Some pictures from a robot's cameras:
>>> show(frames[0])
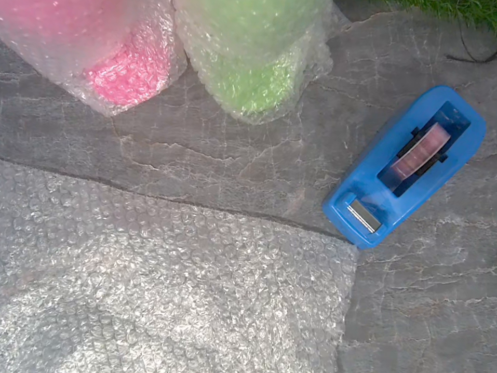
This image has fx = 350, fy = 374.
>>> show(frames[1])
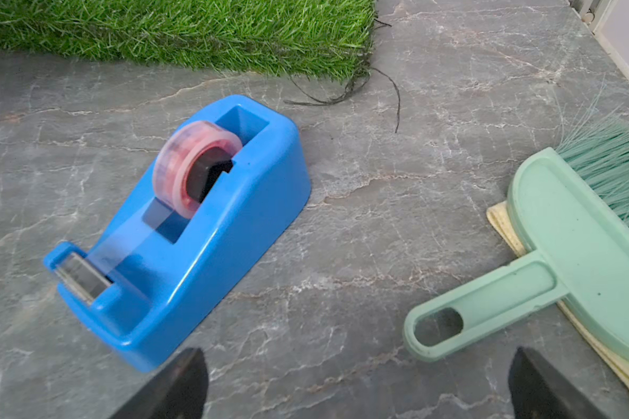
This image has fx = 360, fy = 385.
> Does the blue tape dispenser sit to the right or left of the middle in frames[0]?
Right.
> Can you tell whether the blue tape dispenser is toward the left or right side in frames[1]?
Left.
